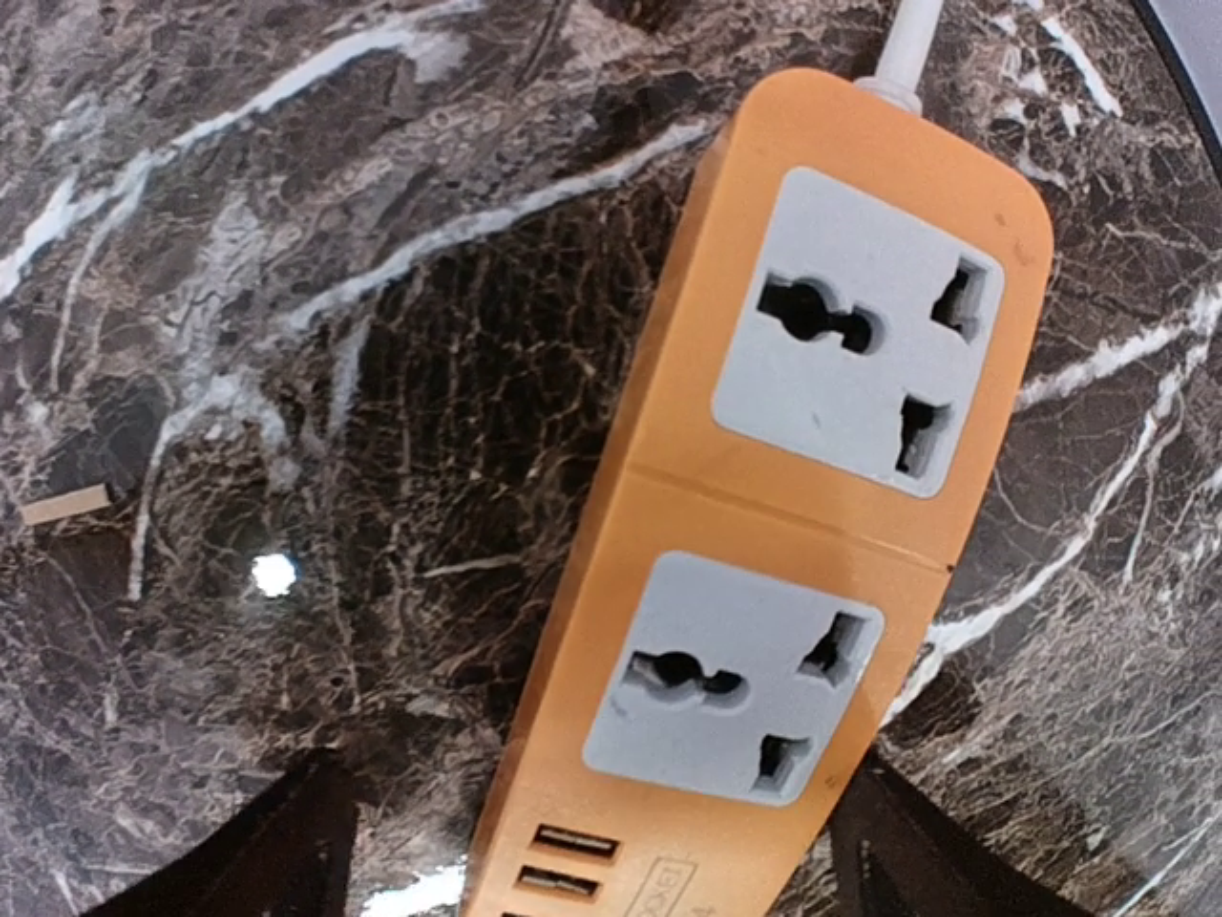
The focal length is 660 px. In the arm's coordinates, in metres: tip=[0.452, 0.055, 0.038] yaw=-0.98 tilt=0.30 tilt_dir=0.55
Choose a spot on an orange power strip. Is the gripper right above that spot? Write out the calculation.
Orange power strip: at (575, 841)
Where the gripper would land: (595, 792)
Error right in the image ≈ -0.004 m
Error up in the image ≈ -0.006 m
Image right, in the arm's axes = (cos(yaw), sin(yaw)) = (cos(-0.98), sin(-0.98)) = (0.557, -0.830)
Image up, in the arm's axes = (-sin(yaw), cos(yaw)) = (0.830, 0.557)
Move = error right × image right + error up × image up = -0.004 × (0.557, -0.830) + (-0.006) × (0.830, 0.557) = (-0.007, 0.000) m
Target = tip + move = (0.452, 0.055) + (-0.007, 0.000) = (0.445, 0.055) m
Distance to move = √((-0.007)² + 0.000²) = 0.007 m
Lined up (within 0.02 m)? 0.007 < 0.02, so yes
